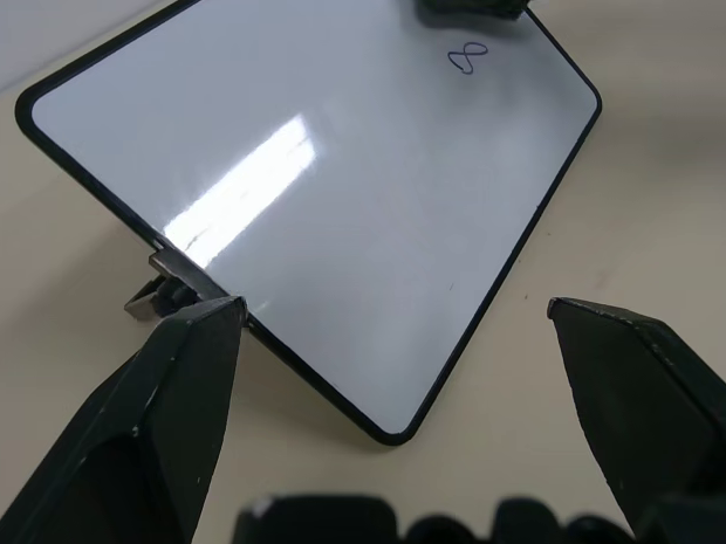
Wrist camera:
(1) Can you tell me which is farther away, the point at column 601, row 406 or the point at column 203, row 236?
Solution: Given the point at column 601, row 406 and the point at column 203, row 236, the farther one from the lens is the point at column 203, row 236.
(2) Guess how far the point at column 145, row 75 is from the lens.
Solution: The distance between the camera and the point at column 145, row 75 comes out to 17.8 cm.
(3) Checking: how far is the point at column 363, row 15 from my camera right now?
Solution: Seen from the camera, the point at column 363, row 15 lies at a depth of 23.7 cm.
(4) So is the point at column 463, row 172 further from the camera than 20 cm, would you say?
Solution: Yes
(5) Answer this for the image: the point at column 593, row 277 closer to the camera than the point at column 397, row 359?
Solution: No
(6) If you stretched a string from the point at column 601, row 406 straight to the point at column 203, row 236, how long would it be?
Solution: The estimated distance from the point at column 203, row 236 to the point at column 601, row 406 is 14.5 cm.
